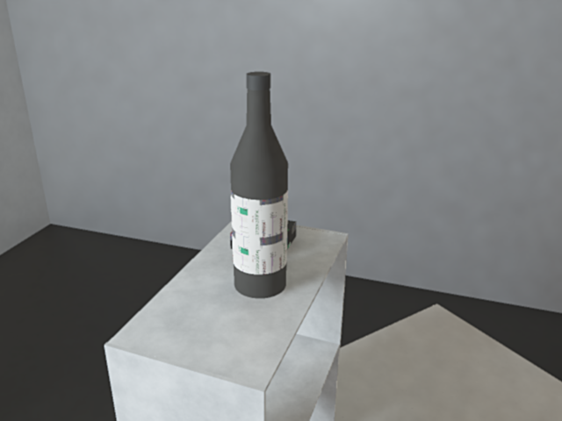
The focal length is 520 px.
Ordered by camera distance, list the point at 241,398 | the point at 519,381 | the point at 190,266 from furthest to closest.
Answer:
1. the point at 519,381
2. the point at 190,266
3. the point at 241,398

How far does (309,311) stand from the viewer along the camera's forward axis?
0.989 m

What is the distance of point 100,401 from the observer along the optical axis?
94.35 inches

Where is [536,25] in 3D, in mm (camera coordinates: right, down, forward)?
(1224, -888, 2552)

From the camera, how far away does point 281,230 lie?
2.268 ft

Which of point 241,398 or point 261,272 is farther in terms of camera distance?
point 261,272

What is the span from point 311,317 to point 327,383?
158 millimetres

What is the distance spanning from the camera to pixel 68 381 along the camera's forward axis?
2504 mm

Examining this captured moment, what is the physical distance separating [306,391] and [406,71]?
2283 mm

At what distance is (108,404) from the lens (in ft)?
7.804

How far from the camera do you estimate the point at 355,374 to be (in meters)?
1.262

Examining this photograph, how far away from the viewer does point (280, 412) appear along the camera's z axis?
0.840 m

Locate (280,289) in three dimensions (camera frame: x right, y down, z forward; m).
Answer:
(-0.001, 0.112, 0.731)

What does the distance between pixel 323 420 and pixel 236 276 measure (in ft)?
1.721

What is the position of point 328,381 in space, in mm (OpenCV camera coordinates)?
(95, 343, 1043)

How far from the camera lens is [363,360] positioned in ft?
4.301

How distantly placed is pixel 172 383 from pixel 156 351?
1.67 inches

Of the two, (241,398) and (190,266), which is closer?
(241,398)

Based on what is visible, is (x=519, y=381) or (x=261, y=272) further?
(x=519, y=381)

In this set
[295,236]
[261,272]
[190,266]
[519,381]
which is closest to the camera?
[261,272]

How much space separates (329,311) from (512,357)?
2.079ft

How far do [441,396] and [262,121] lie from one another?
0.873 meters

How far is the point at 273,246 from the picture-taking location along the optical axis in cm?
69.1
